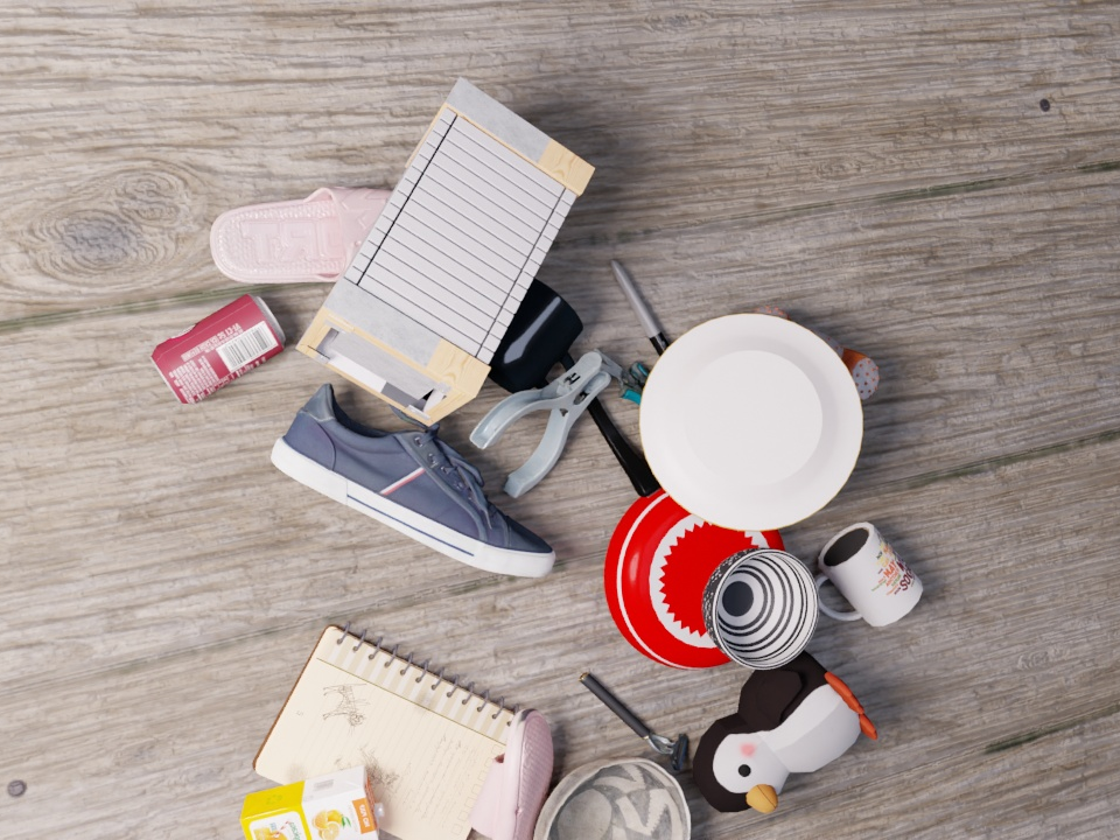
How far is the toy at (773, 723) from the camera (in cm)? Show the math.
Opposite edges: (697, 788), (844, 683)
True span across the line of sight: about 19.2 cm
Span in the image = sqrt((844 - 697)^2 + (788 - 683)^2) = 181 px
Focal length: about 1070 px
Distance = focal length * true span / span in the image = 1070 * 19.2 / 181 = 113.5 cm
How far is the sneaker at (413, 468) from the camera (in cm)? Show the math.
Opposite edges: (289, 425), (554, 554)
True span across the line of sight: about 28.7 cm
Span in the image = sqrt((554 - 289)^2 + (554 - 425)^2) = 295 px
Distance = focal length * true span / span in the image = 1070 * 28.7 / 295 = 104.1 cm
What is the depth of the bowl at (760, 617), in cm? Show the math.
Opposite edges: (760, 548), (760, 670)
True span across the line of sight: about 12.5 cm
Span in the image = 670 - 548 = 122 px
Distance = focal length * true span / span in the image = 1070 * 12.5 / 122 = 109.6 cm
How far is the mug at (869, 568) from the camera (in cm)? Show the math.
Opposite edges: (816, 584), (922, 584)
True span across the line of sight: about 11.9 cm
Span in the image = 922 - 816 = 106 px
Distance = focal length * true span / span in the image = 1070 * 11.9 / 106 = 120.1 cm
